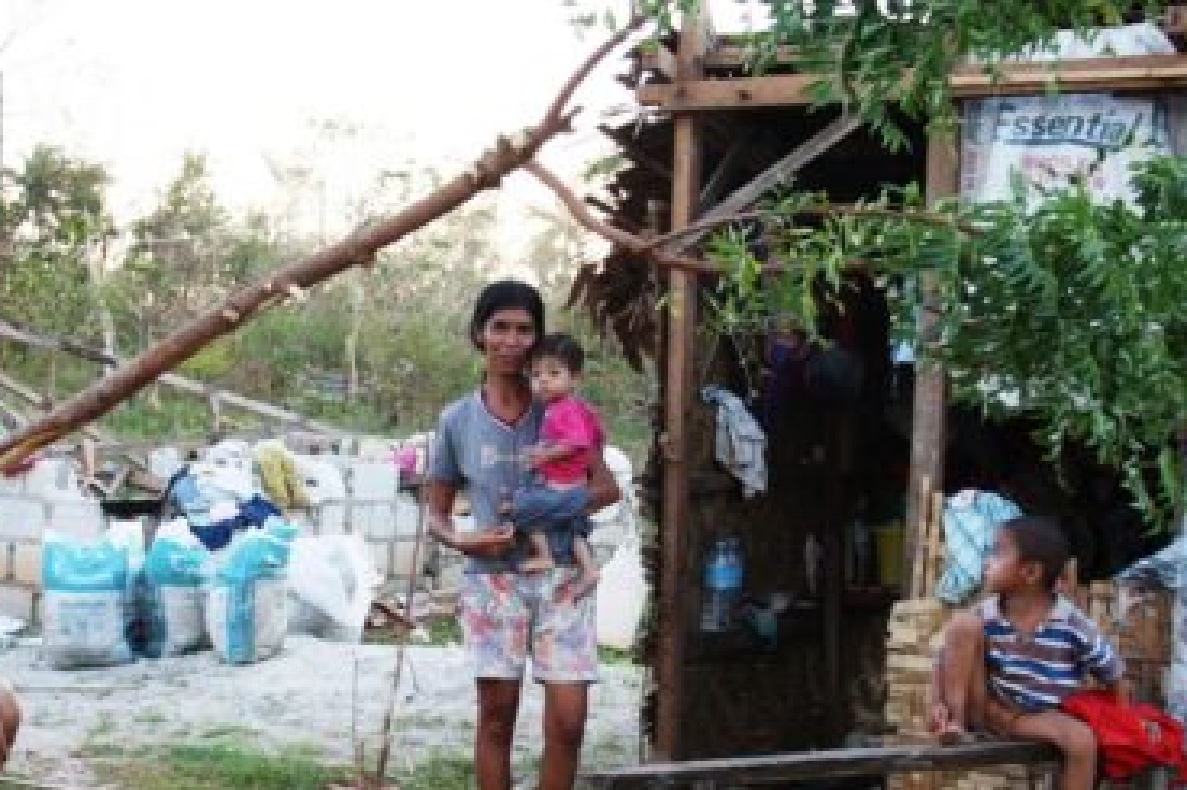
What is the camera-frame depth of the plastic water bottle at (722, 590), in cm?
662.5
